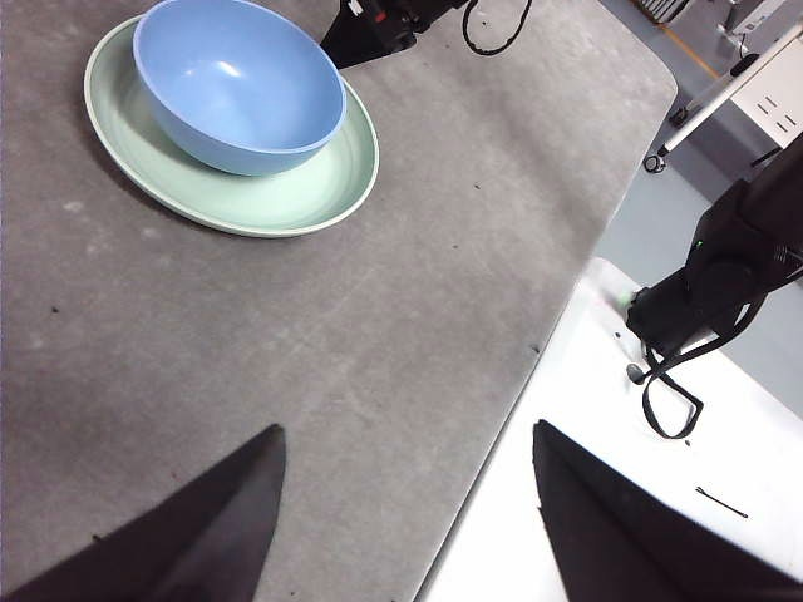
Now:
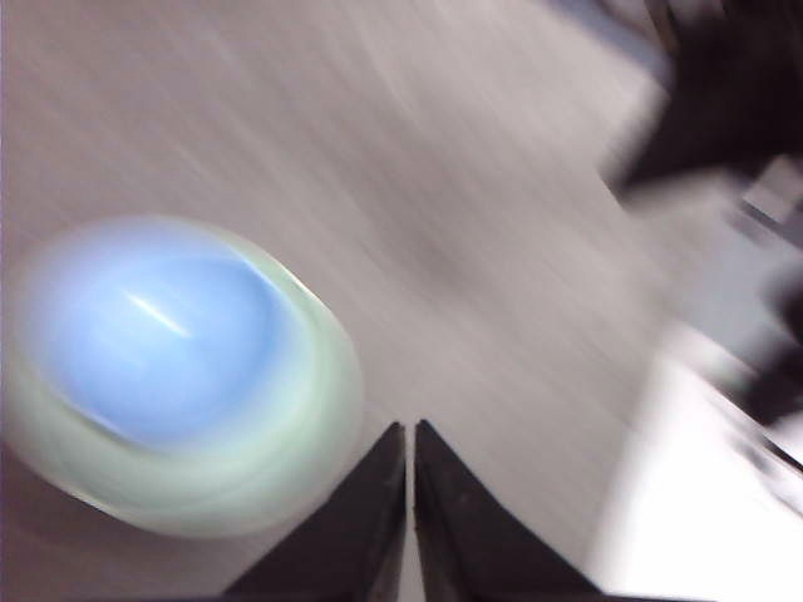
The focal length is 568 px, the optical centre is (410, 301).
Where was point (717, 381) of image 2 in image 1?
[622, 310]
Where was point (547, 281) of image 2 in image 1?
[468, 196]
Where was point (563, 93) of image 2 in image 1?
out of view
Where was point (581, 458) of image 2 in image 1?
[488, 382]
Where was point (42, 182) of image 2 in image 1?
out of view
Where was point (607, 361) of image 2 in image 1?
[521, 285]
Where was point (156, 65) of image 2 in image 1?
out of view
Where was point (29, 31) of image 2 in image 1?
out of view
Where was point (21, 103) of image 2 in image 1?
out of view
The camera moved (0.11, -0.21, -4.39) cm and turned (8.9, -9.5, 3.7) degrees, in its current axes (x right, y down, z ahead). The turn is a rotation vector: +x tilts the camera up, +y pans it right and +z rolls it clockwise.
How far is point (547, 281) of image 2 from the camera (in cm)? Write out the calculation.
In image 1: (468, 196)
Lens distortion: small
Corrected for the turn = (468, 196) rotated by (-8.9, 9.5, -3.7) degrees = (560, 277)
Shift in x = 560 - 547 = 13 px
Pixels from centre = 560 - 410 = 150 px
Depth = (focal length × move right - pixels from centre × move ahead) / shift = (568 × 0.11 - 150 × (-4.39)) / 13 = (62.48 - (-658.5)) / 13 = 720.98 / 13 = 55.5 cm
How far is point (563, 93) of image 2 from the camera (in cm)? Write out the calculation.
In image 1: out of view, so can't triangulate
Depth ≈ 78.7 cm
